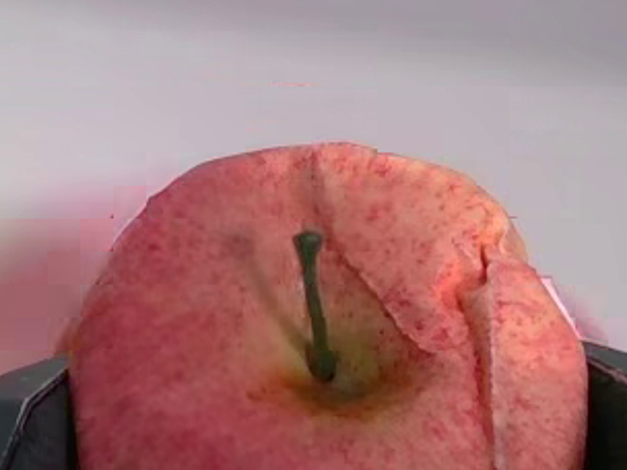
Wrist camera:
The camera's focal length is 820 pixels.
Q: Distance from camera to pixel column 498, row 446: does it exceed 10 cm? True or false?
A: False
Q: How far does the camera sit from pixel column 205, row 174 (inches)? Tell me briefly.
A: Measured from the camera, pixel column 205, row 174 is 3.9 in away.
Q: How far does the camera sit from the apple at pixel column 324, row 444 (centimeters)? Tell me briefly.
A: The apple at pixel column 324, row 444 is at a depth of 7.6 cm.
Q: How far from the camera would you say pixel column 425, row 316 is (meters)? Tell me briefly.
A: Pixel column 425, row 316 has a depth from the camera of 0.087 m.
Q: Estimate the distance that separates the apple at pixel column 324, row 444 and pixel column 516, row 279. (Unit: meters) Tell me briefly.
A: From the apple at pixel column 324, row 444 to pixel column 516, row 279 it is 0.030 m.
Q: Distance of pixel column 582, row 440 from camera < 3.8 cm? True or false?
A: False
